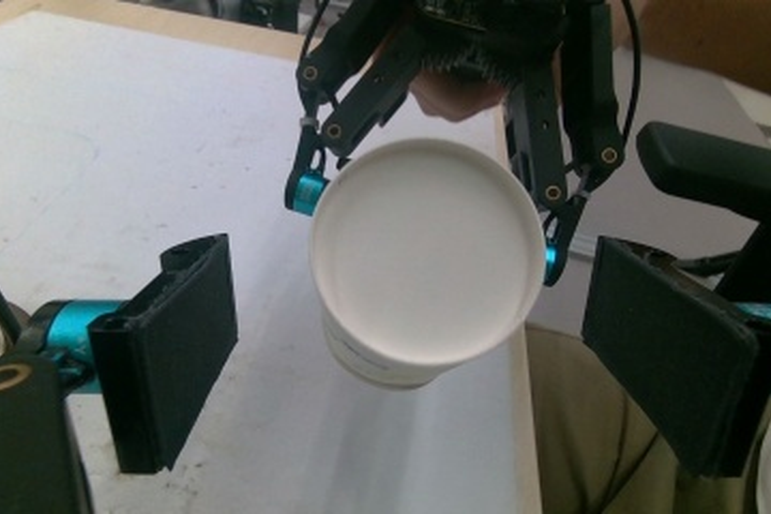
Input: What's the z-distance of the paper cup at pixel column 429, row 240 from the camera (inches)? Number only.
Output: 4.8
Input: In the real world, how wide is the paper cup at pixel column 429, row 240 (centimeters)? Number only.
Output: 6.1
